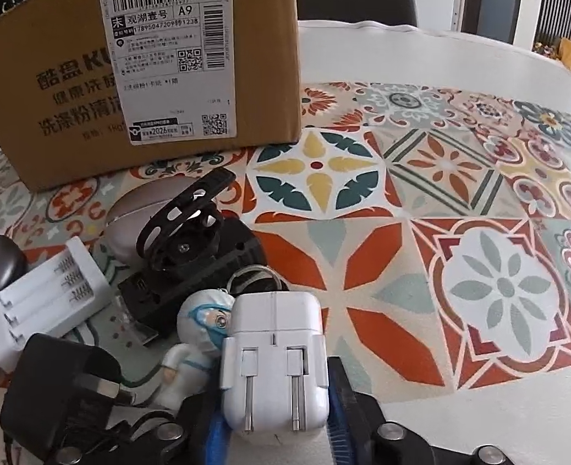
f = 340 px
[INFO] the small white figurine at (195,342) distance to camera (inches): 4.7
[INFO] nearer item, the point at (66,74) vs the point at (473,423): point at (473,423)
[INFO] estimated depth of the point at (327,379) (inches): 3.5
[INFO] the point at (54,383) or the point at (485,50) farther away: point at (485,50)
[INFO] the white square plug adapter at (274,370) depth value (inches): 3.5
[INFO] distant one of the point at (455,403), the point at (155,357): point at (155,357)
